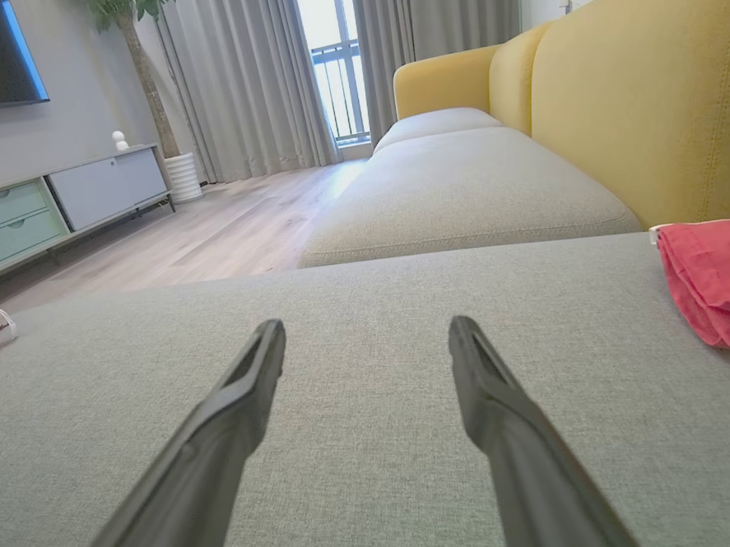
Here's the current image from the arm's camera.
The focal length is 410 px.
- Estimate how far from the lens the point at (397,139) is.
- around 178.2 cm
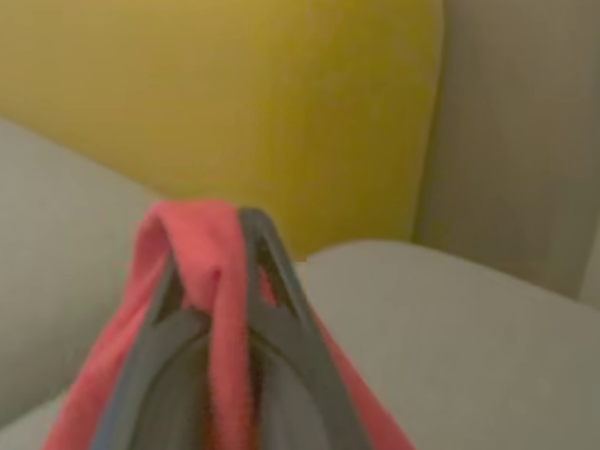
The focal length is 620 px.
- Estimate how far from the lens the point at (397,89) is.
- around 78.6 cm
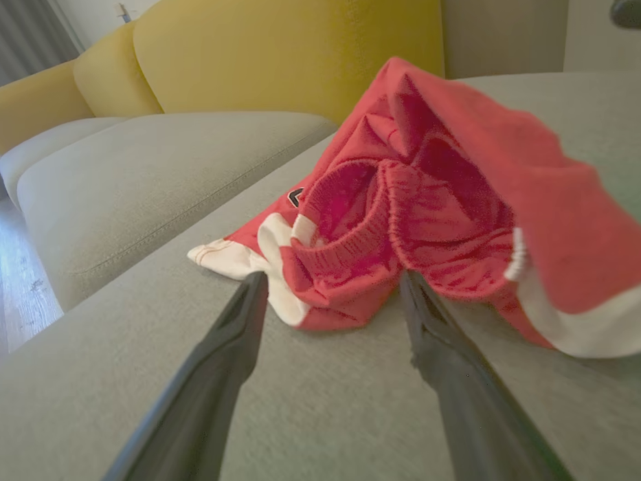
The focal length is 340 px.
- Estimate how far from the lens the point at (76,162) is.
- around 88.3 cm
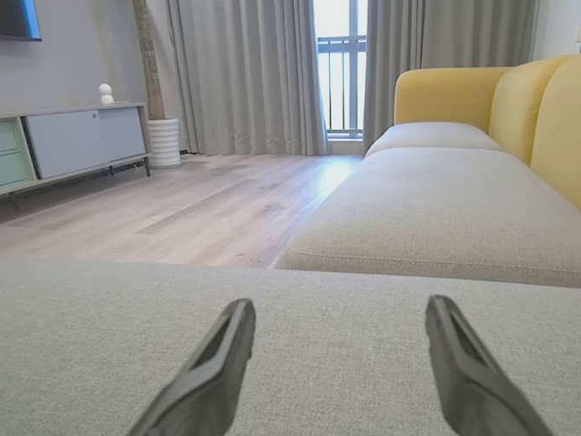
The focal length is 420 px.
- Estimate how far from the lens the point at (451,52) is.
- around 341.1 cm
